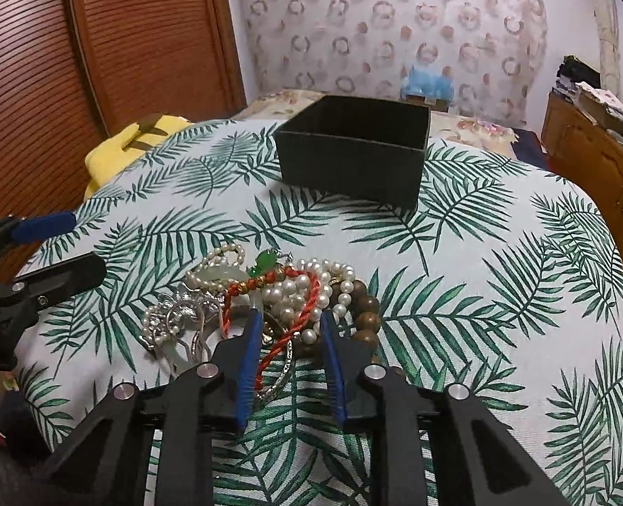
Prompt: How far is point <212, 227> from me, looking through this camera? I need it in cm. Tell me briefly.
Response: Point <212, 227> is at a depth of 22.8 centimeters.

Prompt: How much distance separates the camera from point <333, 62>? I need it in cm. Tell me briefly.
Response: Measured from the camera, point <333, 62> is 173.1 centimeters away.

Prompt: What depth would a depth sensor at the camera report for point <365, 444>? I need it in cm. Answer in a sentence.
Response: From the look of it, point <365, 444> is 11.0 centimeters from the camera.

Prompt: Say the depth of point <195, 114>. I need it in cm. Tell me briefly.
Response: The distance between the lens and point <195, 114> is 105.8 centimeters.

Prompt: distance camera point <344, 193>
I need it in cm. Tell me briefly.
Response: Along the camera's viewing axis, point <344, 193> is 24.1 centimeters out.

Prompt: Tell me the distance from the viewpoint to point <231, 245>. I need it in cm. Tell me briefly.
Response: From the lens, point <231, 245> is about 20.6 centimeters away.

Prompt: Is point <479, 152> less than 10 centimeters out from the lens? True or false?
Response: false

